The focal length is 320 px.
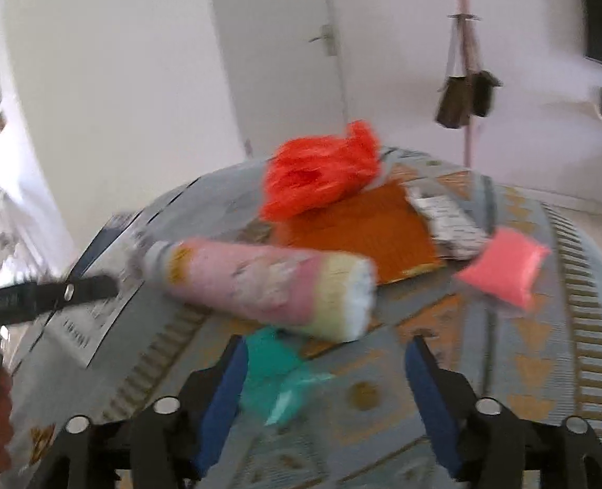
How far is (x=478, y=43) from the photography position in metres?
1.174

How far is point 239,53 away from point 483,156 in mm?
1605

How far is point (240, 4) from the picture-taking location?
1.575m

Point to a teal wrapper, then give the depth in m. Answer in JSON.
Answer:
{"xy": [273, 375], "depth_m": 0.167}

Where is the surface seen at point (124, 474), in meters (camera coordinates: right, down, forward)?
(-0.109, 0.131, 0.132)

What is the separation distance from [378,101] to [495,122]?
2.115ft

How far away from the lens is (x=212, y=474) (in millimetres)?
133

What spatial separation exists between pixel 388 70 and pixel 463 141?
0.552 metres

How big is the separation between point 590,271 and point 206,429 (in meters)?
0.274

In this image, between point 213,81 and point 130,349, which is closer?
point 130,349

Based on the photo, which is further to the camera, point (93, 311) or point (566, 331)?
point (93, 311)

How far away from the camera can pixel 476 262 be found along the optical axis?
0.633ft

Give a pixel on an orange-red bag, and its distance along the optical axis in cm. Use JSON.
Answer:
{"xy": [320, 176], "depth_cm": 22.4}

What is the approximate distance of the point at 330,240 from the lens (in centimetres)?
23.1

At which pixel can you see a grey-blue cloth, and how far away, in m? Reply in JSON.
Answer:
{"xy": [593, 344], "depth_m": 0.134}

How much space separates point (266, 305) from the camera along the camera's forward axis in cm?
17.7

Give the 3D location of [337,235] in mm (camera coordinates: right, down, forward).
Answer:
(26, -6, 231)

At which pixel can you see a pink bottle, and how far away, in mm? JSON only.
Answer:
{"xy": [267, 286], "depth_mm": 178}

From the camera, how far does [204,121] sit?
6.138 ft

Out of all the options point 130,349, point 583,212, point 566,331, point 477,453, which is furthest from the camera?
point 583,212

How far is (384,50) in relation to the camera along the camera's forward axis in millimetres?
1429
